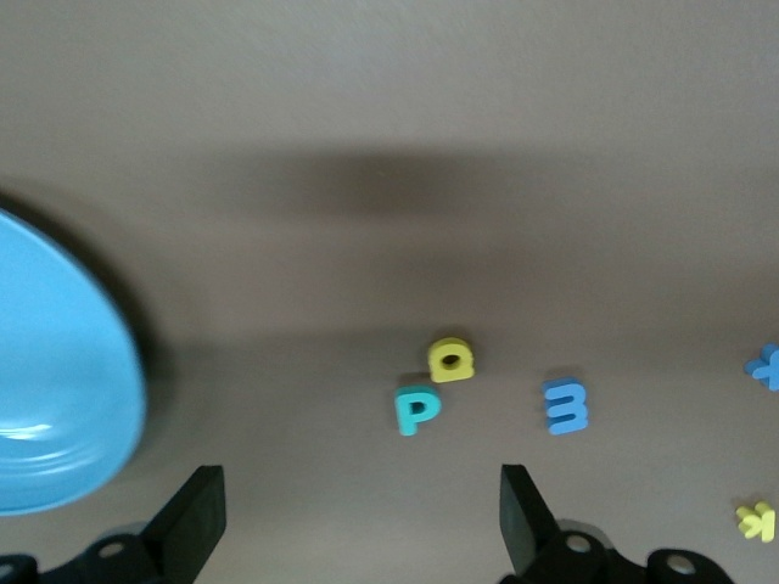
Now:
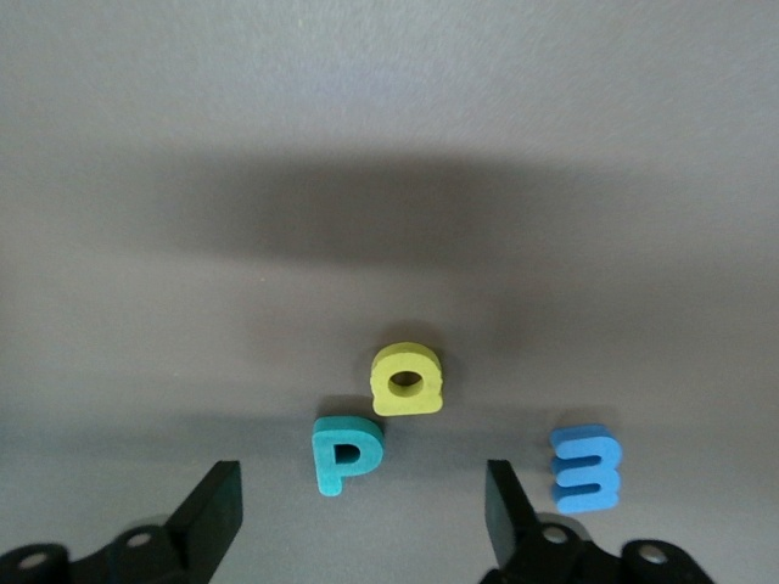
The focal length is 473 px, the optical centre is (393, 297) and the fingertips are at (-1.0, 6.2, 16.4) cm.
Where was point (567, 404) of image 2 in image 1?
[550, 366]
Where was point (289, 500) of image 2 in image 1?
[379, 441]
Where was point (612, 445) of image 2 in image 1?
[580, 389]
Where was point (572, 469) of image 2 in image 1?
[556, 405]
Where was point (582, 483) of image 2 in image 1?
[563, 414]
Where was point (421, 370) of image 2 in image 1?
[459, 353]
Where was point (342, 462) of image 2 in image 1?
[415, 413]
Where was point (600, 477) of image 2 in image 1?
[574, 409]
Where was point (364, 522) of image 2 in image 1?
[431, 452]
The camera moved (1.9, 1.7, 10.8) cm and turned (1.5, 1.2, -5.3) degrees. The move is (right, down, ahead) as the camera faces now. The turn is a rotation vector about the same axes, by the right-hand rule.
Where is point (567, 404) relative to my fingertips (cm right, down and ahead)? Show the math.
Match in image 1: (550, 366)
Lens distortion: small
Without the rotation = (550, 366) rotated by (-1.5, -1.2, 5.3) degrees = (532, 392)
Parallax in x = 532 - 567 = -35 px
Pixels from centre = 532 - 393 = 139 px
Depth = (focal length · move right - pixels from centre · move ahead) / parallax = (473 · 1.9 - 139 · 10.8) / (-35) = (898.7 - 1501.2) / (-35) = -602.5 / (-35) = 17.2 cm
Right of the camera = (x - centre x) · depth / focal length = (567 - 393) · 17.2 / 473 = 6.3 cm
Down from the camera = (y - centre y) · depth / focal length = (404 - 297) · 17.2 / 473 = 3.9 cm
Offset = (right, down, depth) - fingertips = (6.3, 3.9, 17.2) - (-1.0, 6.2, 16.4) = (7.3, -2.3, 0.8) cm
Would closing now pinch that exact spot? no
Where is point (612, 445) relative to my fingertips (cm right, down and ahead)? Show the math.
Match in image 1: (580, 389)
Lens distortion: small
Without the rotation = (580, 389) rotated by (-1.5, -1.2, 5.3) degrees = (560, 418)
Parallax in x = 560 - 612 = -52 px
Pixels from centre = 560 - 393 = 167 px
Depth = (focal length · move right - pixels from centre · move ahead) / parallax = (473 · 1.9 - 167 · 10.8) / (-52) = (898.7 - 1803.6) / (-52) = -904.9 / (-52) = 17.4 cm
Right of the camera = (x - centre x) · depth / focal length = (612 - 393) · 17.4 / 473 = 8.1 cm
Down from the camera = (y - centre y) · depth / focal length = (445 - 297) · 17.4 / 473 = 5.4 cm
Offset = (right, down, depth) - fingertips = (8.1, 5.4, 17.4) - (-1.0, 6.2, 16.4) = (9.1, -0.8, 1.0) cm
Would closing now pinch that exact spot? no
